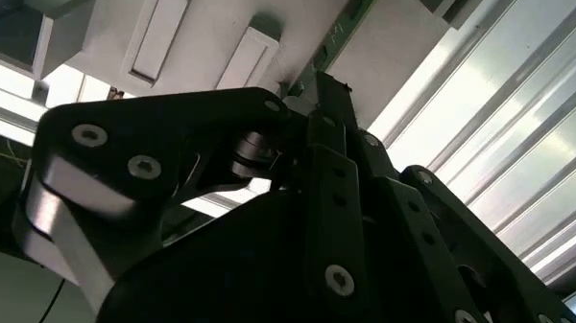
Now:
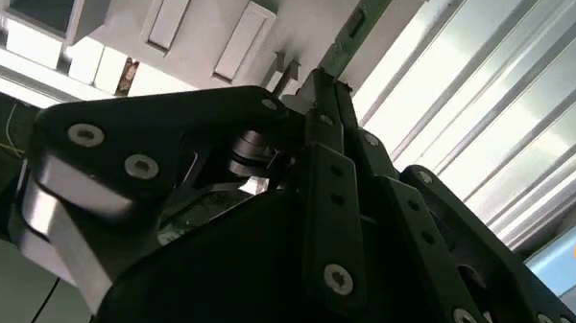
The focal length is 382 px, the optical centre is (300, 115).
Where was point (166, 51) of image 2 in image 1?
[153, 81]
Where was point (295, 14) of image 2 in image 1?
[301, 40]
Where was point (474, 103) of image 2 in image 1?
[502, 136]
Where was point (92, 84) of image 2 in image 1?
hidden
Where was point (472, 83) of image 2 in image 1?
[501, 115]
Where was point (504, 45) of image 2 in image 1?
[539, 73]
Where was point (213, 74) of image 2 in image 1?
hidden
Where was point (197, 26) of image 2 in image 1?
[188, 53]
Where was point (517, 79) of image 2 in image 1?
[552, 110]
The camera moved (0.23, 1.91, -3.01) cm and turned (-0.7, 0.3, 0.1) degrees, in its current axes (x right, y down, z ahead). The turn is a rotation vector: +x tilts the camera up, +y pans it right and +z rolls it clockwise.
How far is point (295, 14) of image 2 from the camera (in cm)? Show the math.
Match in image 1: (301, 40)
Lens distortion: small
Without the rotation = (301, 40) rotated by (0.7, -0.3, -0.1) degrees = (299, 35)
Shift in y = 35 - 14 = 21 px
Pixels from centre = 35 - 115 = -80 px
Depth = (focal length × move down - pixels from centre × move ahead) / shift = (382 × 1.91 - (-80) × (-3.01)) / 21 = (729.62 - 240.8) / 21 = 488.82 / 21 = 23.3 cm
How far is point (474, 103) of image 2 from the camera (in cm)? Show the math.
Match in image 1: (502, 136)
Lens distortion: small
Without the rotation = (502, 136) rotated by (0.7, -0.3, -0.1) degrees = (499, 131)
Shift in y = 131 - 103 = 28 px
Pixels from centre = 131 - 115 = 16 px
Depth = (focal length × move down - pixels from centre × move ahead) / shift = (382 × 1.91 - 16 × (-3.01)) / 28 = (729.62 - (-48.16)) / 28 = 777.78 / 28 = 27.8 cm
